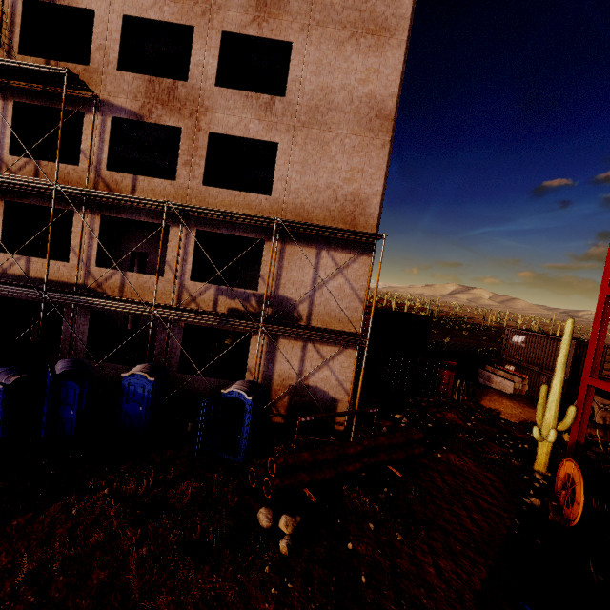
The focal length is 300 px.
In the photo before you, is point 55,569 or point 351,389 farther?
point 351,389

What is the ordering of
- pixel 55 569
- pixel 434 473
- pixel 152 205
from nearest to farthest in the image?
pixel 55 569 → pixel 434 473 → pixel 152 205

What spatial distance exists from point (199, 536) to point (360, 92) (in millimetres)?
15681

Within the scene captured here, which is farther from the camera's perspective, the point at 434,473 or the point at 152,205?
the point at 152,205

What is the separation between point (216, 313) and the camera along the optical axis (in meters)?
12.7

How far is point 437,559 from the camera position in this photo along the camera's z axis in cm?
738

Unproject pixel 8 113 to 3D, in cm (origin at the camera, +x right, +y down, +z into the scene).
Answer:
(-1212, -780, 1245)

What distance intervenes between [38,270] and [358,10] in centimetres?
1698

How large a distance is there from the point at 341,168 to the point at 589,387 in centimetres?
1458

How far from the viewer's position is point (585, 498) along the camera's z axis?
8234 millimetres

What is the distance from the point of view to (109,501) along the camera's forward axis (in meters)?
7.60

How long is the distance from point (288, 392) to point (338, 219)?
25.2ft

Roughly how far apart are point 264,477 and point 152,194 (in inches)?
454

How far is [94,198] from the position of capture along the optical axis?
40.8ft

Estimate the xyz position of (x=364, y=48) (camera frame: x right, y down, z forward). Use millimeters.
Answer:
(2420, -10435, 12391)

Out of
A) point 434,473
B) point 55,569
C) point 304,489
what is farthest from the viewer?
point 434,473

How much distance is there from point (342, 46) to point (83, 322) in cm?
1572

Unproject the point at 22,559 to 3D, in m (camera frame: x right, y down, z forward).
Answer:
(-5.45, 4.92, 5.89)

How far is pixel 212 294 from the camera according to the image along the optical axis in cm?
1295

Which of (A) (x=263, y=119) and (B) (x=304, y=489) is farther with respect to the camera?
(A) (x=263, y=119)

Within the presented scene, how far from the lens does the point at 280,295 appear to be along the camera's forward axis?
13.0 meters

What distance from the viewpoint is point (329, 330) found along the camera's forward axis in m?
13.1

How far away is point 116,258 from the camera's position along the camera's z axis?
20.7 m
